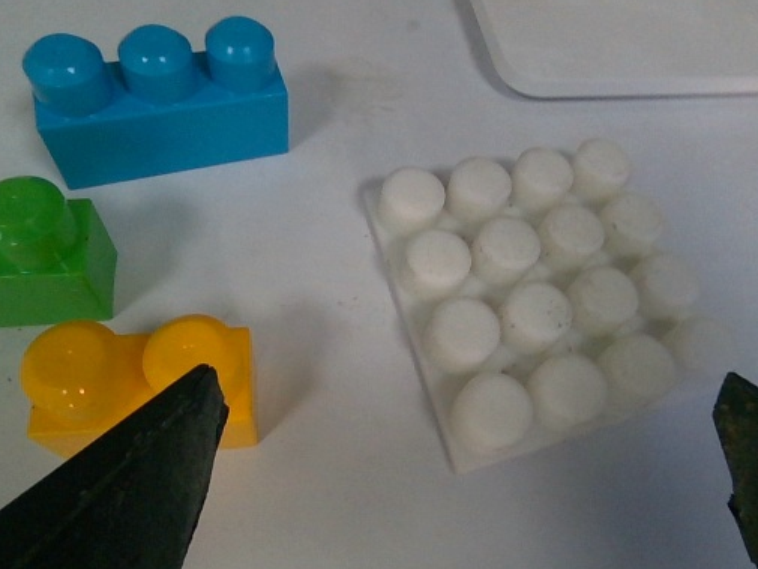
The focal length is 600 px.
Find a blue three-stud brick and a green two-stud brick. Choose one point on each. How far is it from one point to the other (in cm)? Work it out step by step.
Blue three-stud brick: pixel (155, 98), depth ≈ 23.3 cm
Green two-stud brick: pixel (20, 254), depth ≈ 18.5 cm
Difference in the image plane ≈ 6.7 cm
Depth difference = 23.3 − 18.5 = 4.8 cm
Straight-line distance = √(difference in the image plane² + depth difference²) = √(6.7² + 4.8²) = 8.2 cm
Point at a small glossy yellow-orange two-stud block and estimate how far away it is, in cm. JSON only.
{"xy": [140, 385], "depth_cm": 17.8}
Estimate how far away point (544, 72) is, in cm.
32.2
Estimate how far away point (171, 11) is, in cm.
32.5
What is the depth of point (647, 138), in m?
0.337
